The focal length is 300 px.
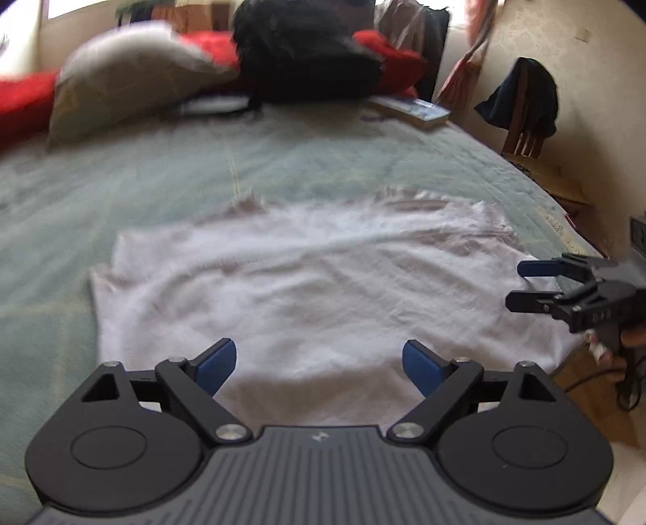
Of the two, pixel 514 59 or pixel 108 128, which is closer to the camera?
pixel 108 128

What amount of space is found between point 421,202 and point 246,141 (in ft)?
0.955

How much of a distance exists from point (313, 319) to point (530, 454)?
0.175 metres

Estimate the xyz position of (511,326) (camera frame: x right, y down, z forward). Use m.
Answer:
(0.176, 0.049, 0.235)

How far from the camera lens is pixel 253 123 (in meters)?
0.517

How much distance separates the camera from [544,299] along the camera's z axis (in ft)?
0.622

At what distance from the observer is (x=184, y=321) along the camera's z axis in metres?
0.191

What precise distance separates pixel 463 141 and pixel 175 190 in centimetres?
72.7

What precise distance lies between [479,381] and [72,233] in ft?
1.219

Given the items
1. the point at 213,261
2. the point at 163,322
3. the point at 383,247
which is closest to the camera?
the point at 163,322

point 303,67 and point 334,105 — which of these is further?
point 334,105

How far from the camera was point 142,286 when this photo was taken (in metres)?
0.205

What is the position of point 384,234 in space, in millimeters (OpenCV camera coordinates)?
(63, -37, 288)

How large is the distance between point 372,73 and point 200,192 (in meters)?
0.583

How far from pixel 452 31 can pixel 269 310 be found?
247.9cm

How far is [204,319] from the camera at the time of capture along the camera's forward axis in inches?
7.68

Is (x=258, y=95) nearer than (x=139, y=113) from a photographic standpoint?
No

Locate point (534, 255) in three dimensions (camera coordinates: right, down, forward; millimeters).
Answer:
(303, -25, 347)

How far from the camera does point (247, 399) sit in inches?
6.60

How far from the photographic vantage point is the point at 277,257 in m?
0.245

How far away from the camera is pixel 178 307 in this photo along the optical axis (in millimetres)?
197

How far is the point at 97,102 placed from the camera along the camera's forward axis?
43.0cm

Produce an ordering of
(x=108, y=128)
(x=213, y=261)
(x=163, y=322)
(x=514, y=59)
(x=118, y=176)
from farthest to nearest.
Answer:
1. (x=514, y=59)
2. (x=108, y=128)
3. (x=118, y=176)
4. (x=213, y=261)
5. (x=163, y=322)
